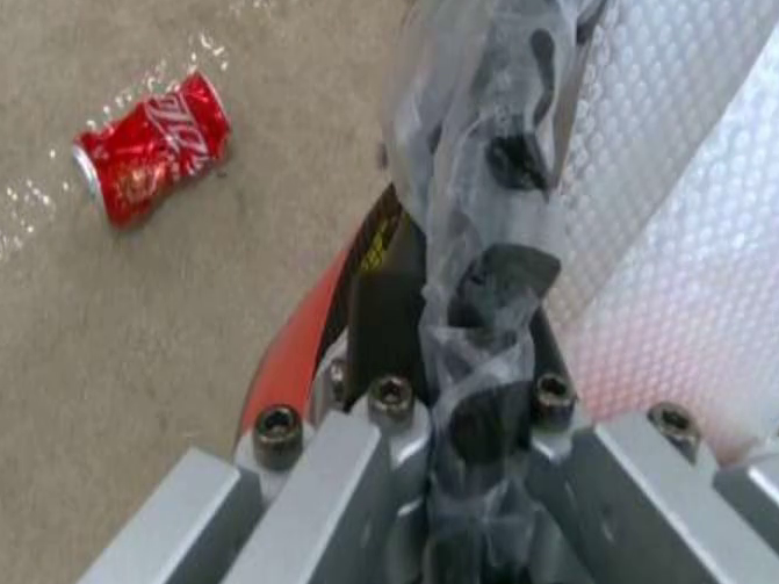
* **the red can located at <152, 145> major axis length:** 118 millimetres
